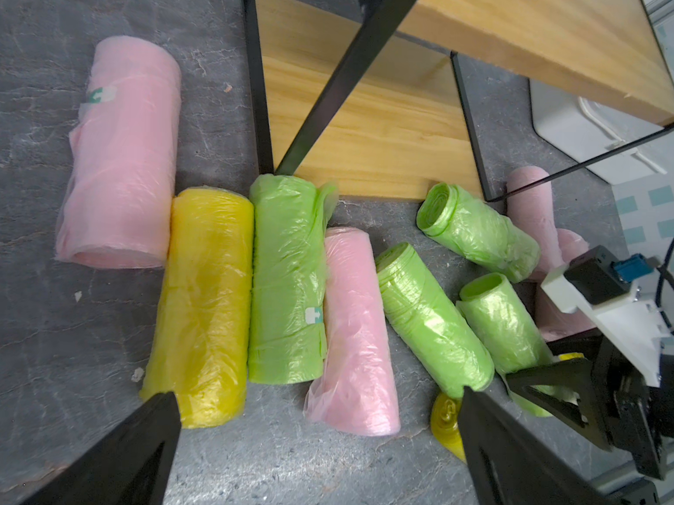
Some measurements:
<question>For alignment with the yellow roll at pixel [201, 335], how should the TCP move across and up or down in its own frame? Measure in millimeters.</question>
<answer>left: 65mm, down: 31mm</answer>
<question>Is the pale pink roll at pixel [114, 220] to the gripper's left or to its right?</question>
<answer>left</answer>
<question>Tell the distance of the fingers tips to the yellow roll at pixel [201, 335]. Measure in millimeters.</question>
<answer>roughly 98mm</answer>
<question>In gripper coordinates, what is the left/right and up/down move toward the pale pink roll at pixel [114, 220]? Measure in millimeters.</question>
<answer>left: 109mm, up: 28mm</answer>
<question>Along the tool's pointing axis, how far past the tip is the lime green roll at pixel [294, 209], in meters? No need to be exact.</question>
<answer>roughly 0.13m</answer>
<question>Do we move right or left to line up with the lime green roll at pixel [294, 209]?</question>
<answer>left</answer>
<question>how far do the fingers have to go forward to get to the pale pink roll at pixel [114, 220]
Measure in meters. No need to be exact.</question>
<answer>roughly 0.09m</answer>
